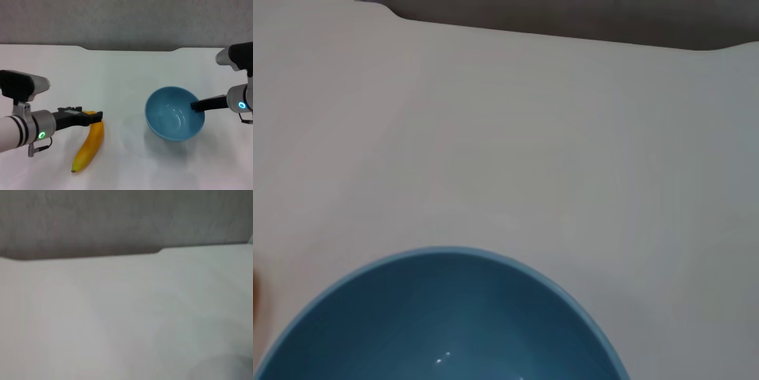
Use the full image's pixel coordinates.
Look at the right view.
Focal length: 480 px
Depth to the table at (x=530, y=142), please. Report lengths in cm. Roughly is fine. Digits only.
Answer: 38
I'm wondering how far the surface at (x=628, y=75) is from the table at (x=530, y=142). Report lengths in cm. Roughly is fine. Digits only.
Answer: 11
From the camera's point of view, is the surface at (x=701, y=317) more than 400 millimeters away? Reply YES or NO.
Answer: NO
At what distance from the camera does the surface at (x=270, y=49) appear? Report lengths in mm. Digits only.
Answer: 507
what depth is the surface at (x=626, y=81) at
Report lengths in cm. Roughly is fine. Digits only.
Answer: 41
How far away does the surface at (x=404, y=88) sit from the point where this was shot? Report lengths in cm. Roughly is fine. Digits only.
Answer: 44
